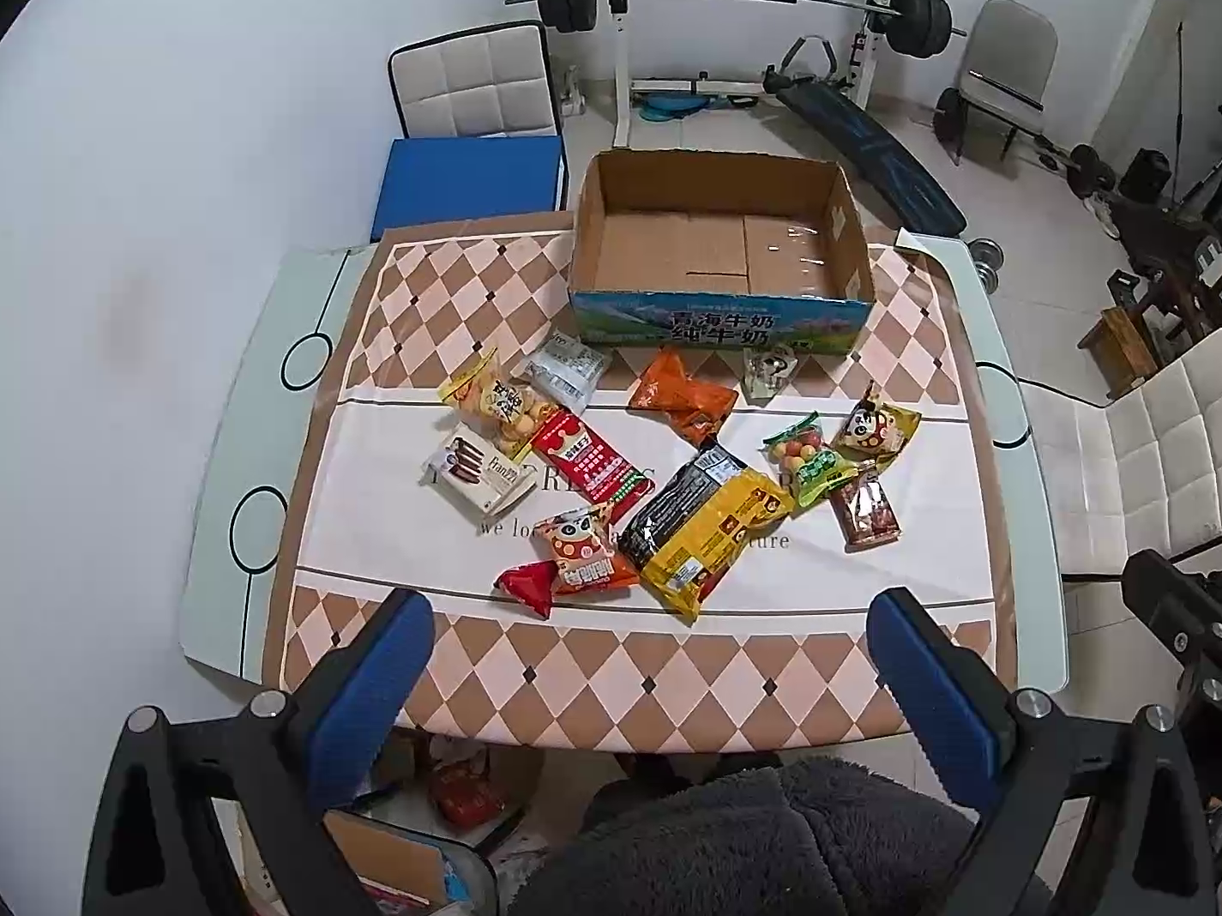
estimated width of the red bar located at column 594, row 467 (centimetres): 6.6
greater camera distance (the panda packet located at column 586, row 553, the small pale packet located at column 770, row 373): small pale packet
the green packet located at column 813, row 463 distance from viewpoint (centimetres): 54.4
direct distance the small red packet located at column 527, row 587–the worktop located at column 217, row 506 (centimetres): 51.3
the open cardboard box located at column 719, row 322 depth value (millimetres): 594
